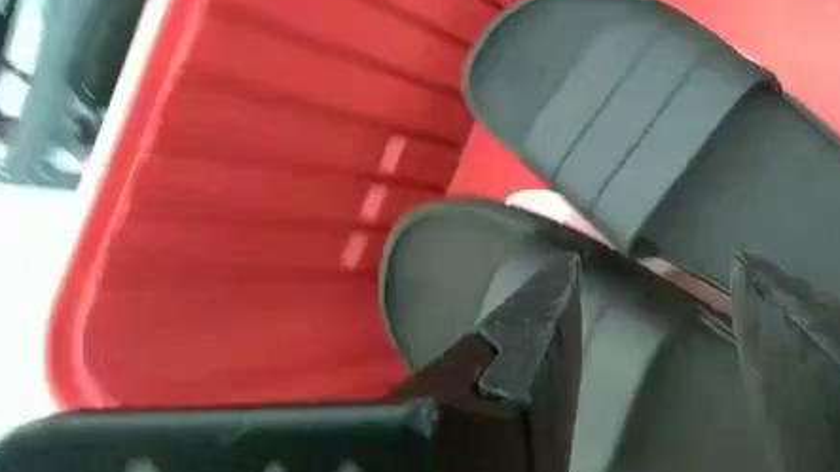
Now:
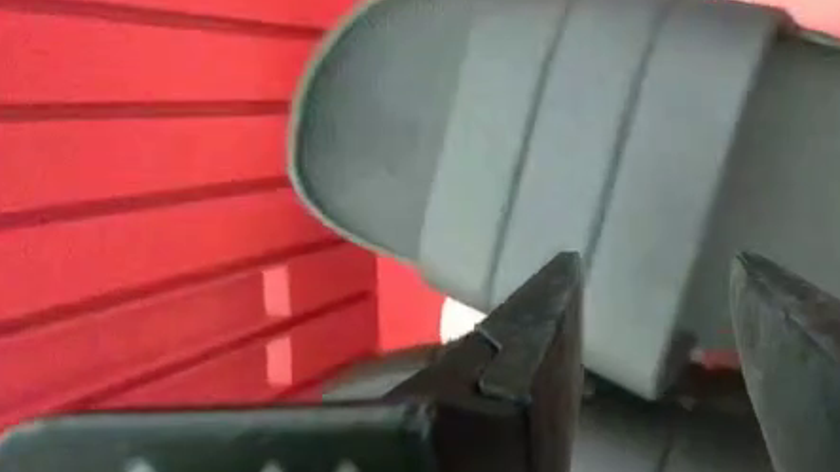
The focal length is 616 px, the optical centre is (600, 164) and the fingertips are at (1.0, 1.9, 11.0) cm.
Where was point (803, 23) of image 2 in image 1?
[782, 86]
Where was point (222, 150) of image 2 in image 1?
[408, 49]
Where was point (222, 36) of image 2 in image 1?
out of view
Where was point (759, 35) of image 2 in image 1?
[745, 86]
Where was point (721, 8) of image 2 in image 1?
[738, 62]
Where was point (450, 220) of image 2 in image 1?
[553, 124]
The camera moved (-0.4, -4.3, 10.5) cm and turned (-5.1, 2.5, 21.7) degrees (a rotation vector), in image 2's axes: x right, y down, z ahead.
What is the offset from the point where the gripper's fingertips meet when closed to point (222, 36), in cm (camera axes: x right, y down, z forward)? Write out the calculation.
Match in image 1: out of view, so can't triangulate
Depth ≈ 23.1 cm
Right of the camera ≈ -14.3 cm
Down from the camera ≈ -4.9 cm
Offset = (right, down, depth) − fingertips = (-14.3, -4.9, 23.1) − (1.0, 1.9, 11.0) = (-15.3, -6.8, 12.1) cm
Between the fingers? no
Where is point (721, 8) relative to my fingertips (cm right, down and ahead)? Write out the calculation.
Match in image 1: (738, 62)
Lens distortion: small
With the camera's turn undone = (738, 62) rotated by (5.1, -2.5, -21.7) degrees = (655, -33)
Shift in x = 655 − 721 = -66 px
Pixels from centre = 655 − 600 = 55 px
Depth = (focal length × move right − pixels from centre × move ahead) ÷ shift = (616 × (-0.4) − 55 × 10.5) ÷ (-66) = (-246.4 − 577.5) ÷ (-66) = -823.9 ÷ (-66) = 12.5 cm
Right of the camera = (x − centre x) × depth ÷ focal length = (721 − 600) × 12.5 ÷ 616 = 2.5 cm
Down from the camera = (y − centre y) × depth ÷ focal length = (8 − 164) × 12.5 ÷ 616 = -3.2 cm
Offset = (right, down, depth) − fingertips = (2.5, -3.2, 12.5) − (1.0, 1.9, 11.0) = (1.5, -5.1, 1.5) cm
Between the fingers? no
